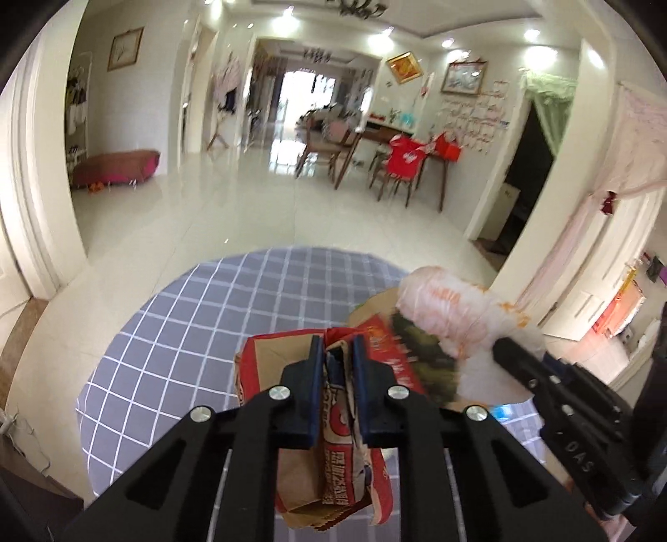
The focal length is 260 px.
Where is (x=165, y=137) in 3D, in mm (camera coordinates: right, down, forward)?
(-1858, -1558, 2036)

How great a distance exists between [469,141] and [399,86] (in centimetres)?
192.2

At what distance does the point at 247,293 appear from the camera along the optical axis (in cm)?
32.9

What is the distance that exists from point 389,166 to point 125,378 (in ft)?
9.326

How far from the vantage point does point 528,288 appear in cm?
141.6

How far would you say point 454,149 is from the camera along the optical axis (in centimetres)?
263.2

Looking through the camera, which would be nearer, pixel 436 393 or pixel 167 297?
pixel 436 393

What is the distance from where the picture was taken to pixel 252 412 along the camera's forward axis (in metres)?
0.067

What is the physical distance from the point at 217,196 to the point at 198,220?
1.628 ft

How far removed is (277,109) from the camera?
4079mm

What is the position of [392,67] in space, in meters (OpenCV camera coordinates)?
(0.958, -3.563, 3.148)

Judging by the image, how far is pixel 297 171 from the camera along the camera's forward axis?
2.960 meters

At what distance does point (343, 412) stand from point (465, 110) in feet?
11.943

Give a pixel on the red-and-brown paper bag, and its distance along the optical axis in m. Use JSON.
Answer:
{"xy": [333, 458], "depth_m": 0.094}

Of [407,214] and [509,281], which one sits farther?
[407,214]

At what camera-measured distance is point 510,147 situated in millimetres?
1919

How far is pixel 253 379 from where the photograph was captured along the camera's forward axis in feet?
0.379

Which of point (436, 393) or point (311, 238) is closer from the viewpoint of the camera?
point (436, 393)

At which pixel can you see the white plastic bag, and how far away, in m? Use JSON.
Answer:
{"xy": [450, 308], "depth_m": 0.164}
